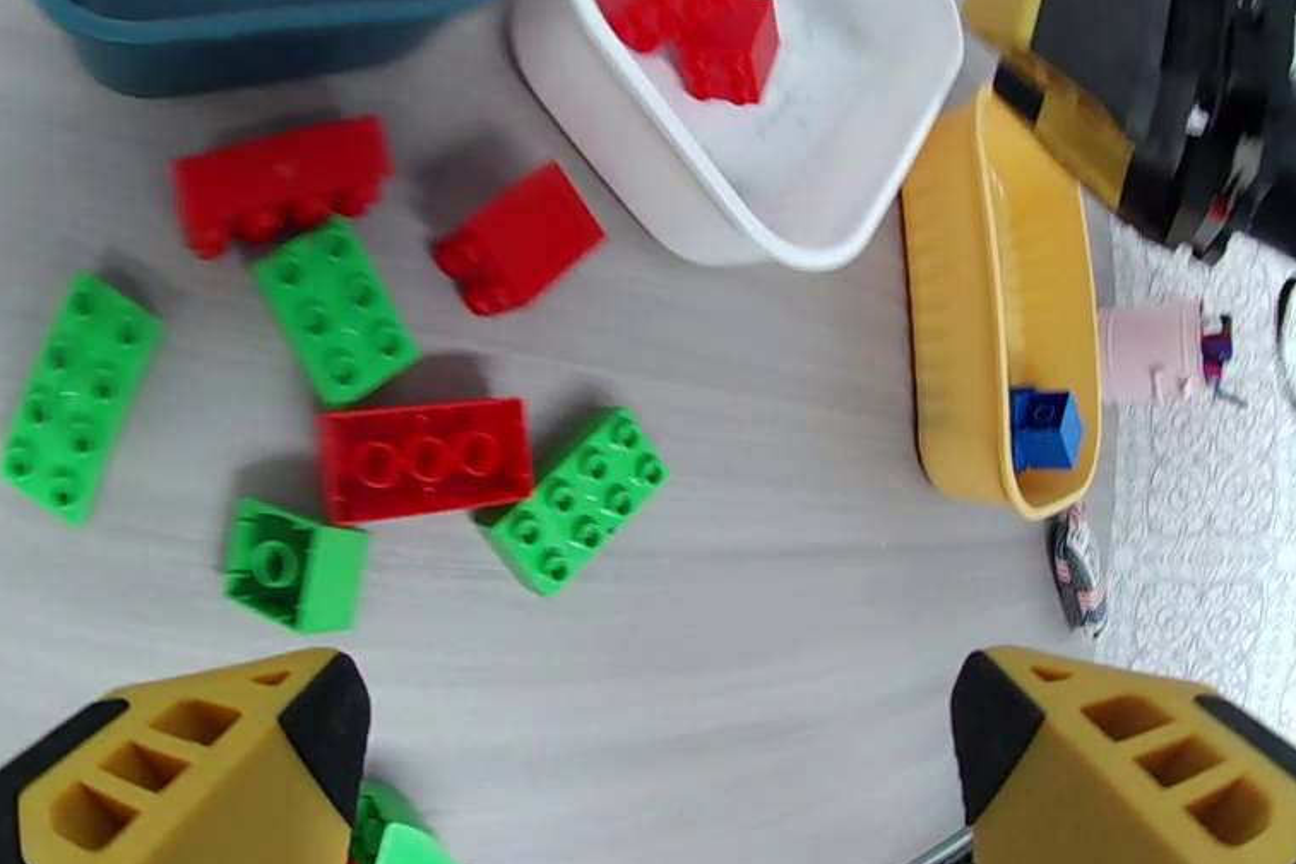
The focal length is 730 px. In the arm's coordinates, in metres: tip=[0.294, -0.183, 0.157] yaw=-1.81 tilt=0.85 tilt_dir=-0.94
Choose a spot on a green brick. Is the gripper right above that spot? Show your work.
Green brick: pixel (341, 322)
Where the gripper would land: (370, 573)
Error right in the image ≈ -0.011 m
Error up in the image ≈ 0.072 m
Image right, in the arm's axes = (cos(yaw), sin(yaw)) = (cos(-1.81), sin(-1.81)) = (-0.237, -0.972)
Image up, in the arm's axes = (-sin(yaw), cos(yaw)) = (0.972, -0.237)
Move = error right * image right + error up * image up = -0.011 * (-0.237, -0.972) + 0.072 * (0.972, -0.237) = (0.073, -0.006) m
Target = tip + move = (0.294, -0.183) + (0.073, -0.006) = (0.367, -0.189) m
Distance to move = sqrt(0.073^2 + (-0.006)^2) = 0.073 m
Lined up (within 0.02 m)? 0.073 >= 0.02, so no
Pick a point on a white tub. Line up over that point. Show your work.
White tub: pixel (793, 177)
Where the gripper would land: (370, 573)
Error right in the image ≈ 0.181 m
Error up in the image ≈ 0.162 m
Image right, in the arm's axes = (cos(yaw), sin(yaw)) = (cos(-1.81), sin(-1.81)) = (-0.237, -0.972)
Image up, in the arm's axes = (-sin(yaw), cos(yaw)) = (0.972, -0.237)
Move = error right * image right + error up * image up = 0.181 * (-0.237, -0.972) + 0.162 * (0.972, -0.237) = (0.115, -0.214) m
Target = tip + move = (0.294, -0.183) + (0.115, -0.214) = (0.409, -0.397) m
Distance to move = sqrt(0.115^2 + (-0.214)^2) = 0.243 m
Lined up already (within 0.02 m)? 0.243 >= 0.02, so no
